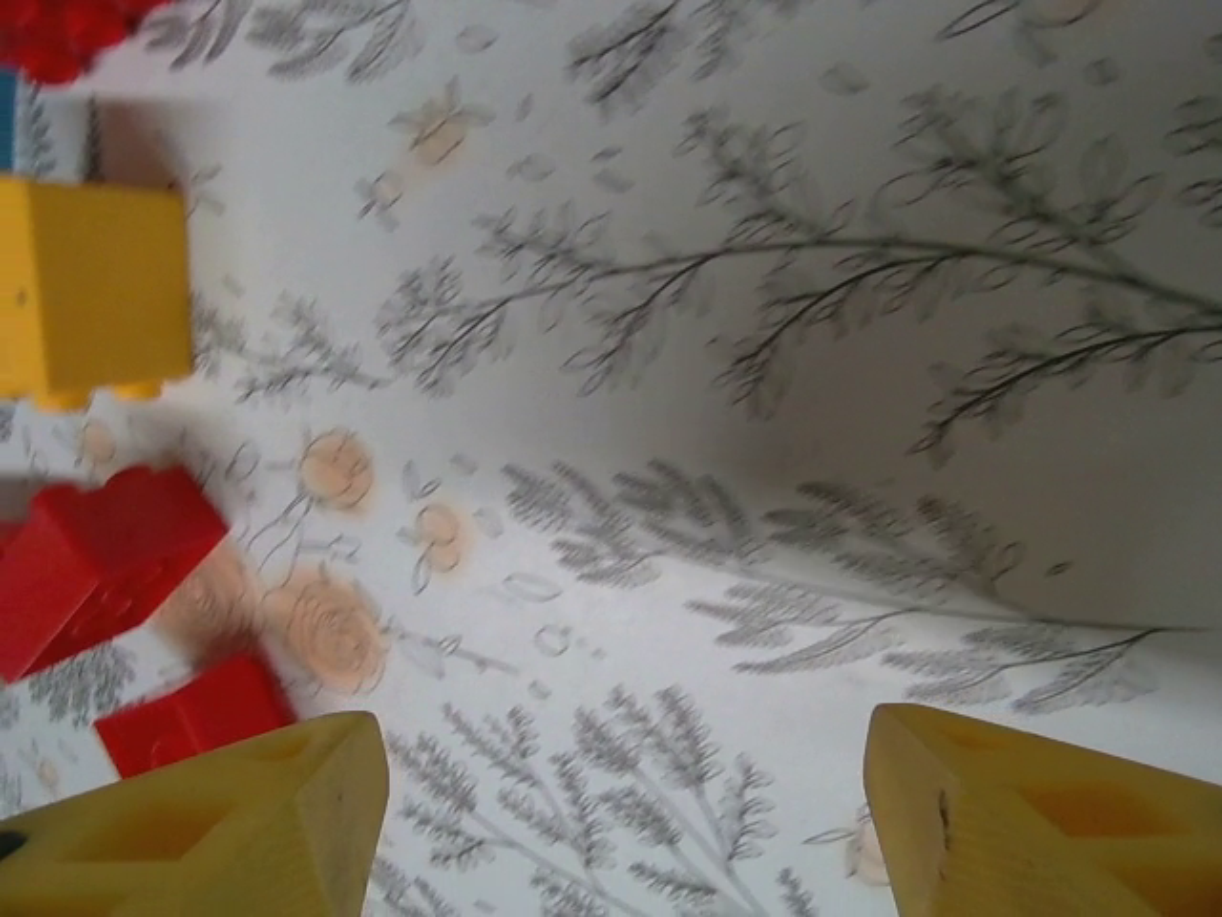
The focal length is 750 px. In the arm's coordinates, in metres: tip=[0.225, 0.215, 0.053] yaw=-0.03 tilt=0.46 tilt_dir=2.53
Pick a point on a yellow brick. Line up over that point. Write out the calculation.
Yellow brick: pixel (86, 287)
Going straight down, the gripper lands at: (713, 616)
Offset right in the image ≈ -0.114 m
Offset up in the image ≈ 0.059 m
Image right, in the arm's axes = (cos(yaw), sin(yaw)) = (cos(-0.03), sin(-0.03)) = (1.000, -0.030)
Image up, in the arm's axes = (-sin(yaw), cos(yaw)) = (0.030, 1.000)
Move = offset right · image right + offset up · image up = -0.114 · (1.000, -0.030) + 0.059 · (0.030, 1.000) = (-0.112, 0.062) m
Target = tip + move = (0.225, 0.215) + (-0.112, 0.062) = (0.113, 0.277) m
Length of the move = √((-0.112)² + 0.062²) = 0.128 m
Lined up already (within 0.02 m)? 0.128 ≥ 0.02, so no
